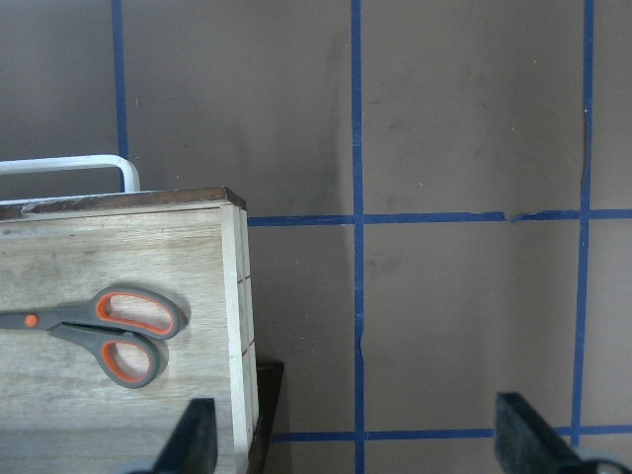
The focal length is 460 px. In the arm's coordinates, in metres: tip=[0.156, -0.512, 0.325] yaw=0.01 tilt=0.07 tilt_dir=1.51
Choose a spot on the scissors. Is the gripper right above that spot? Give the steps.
Scissors: at (102, 326)
Where the gripper would land: (331, 282)
Gap right in the picture ≈ -0.187 m
Gap up in the picture ≈ -0.014 m
Picture right, in the arm's axes = (cos(yaw), sin(yaw)) = (cos(0.01), sin(0.01)) = (1.000, 0.010)
Picture up, in the arm's axes = (-sin(yaw), cos(yaw)) = (-0.010, 1.000)
Move = gap right * picture right + gap up * picture up = -0.187 * (1.000, 0.010) + (-0.014) * (-0.010, 1.000) = (-0.187, -0.016) m
New position = tip + move = (0.156, -0.512) + (-0.187, -0.016) = (-0.031, -0.528) m
Length of the move = sqrt((-0.187)^2 + (-0.016)^2) = 0.188 m
Lined up (within 0.02 m)? 0.188 >= 0.02, so no
